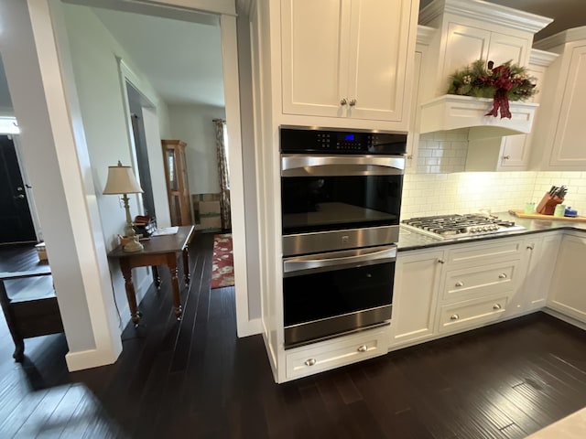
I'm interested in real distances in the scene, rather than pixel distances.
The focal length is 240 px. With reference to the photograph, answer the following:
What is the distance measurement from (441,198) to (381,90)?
5.03 ft

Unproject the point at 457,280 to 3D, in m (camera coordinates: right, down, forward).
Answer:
(1.28, 0.47, 1.88)

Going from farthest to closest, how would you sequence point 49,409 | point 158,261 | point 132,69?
point 132,69 > point 158,261 > point 49,409

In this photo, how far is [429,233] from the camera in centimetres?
190

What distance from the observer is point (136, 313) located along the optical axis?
84.7 inches

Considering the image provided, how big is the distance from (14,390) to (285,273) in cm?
193

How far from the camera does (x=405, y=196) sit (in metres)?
2.30

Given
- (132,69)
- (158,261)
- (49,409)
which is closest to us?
(49,409)

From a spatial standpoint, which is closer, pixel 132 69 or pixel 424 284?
pixel 424 284

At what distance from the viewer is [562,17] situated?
2.19 metres

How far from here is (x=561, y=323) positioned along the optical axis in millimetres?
2225

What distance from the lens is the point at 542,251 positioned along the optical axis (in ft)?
7.01

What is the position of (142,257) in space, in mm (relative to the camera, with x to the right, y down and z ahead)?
(-1258, 317, 2023)

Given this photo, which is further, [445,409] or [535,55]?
[535,55]

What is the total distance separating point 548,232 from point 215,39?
143 inches

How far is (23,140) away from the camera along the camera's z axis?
1.39m

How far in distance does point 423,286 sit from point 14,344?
3209mm

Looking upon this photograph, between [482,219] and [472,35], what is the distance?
152cm

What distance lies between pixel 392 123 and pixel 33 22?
2.06 meters

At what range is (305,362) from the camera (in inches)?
63.3

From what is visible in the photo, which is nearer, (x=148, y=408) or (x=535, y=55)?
(x=148, y=408)

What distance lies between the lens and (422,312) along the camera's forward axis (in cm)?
187

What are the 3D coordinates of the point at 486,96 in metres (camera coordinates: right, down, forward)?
(1.42, -0.90, 1.78)
